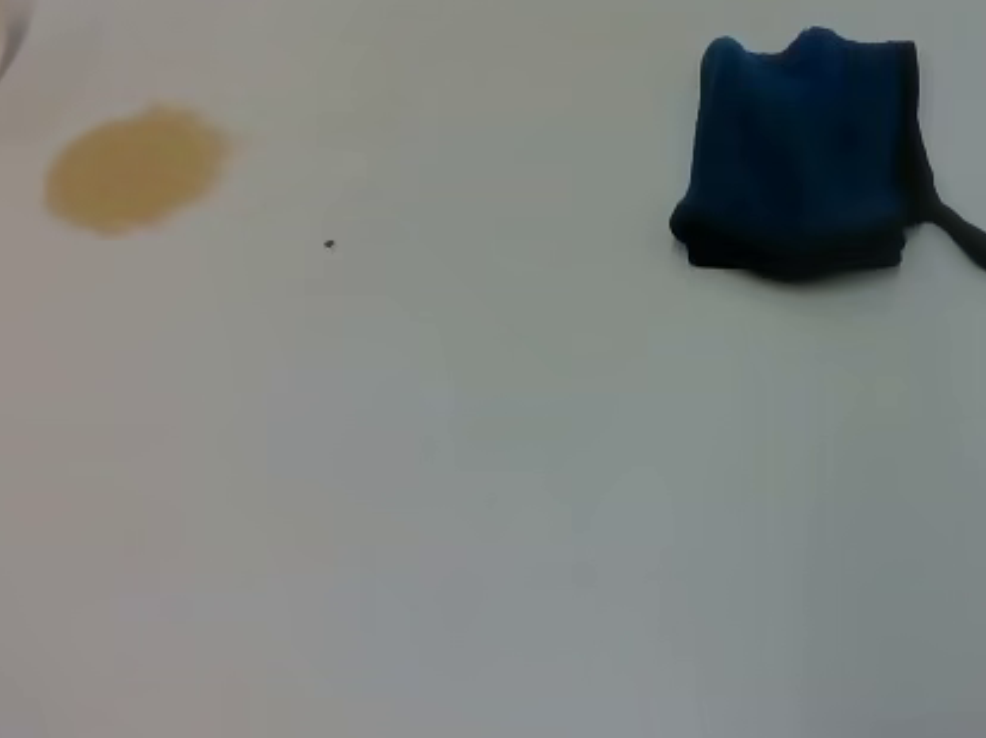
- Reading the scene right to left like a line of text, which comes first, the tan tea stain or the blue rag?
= the blue rag
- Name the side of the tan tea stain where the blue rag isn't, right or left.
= left
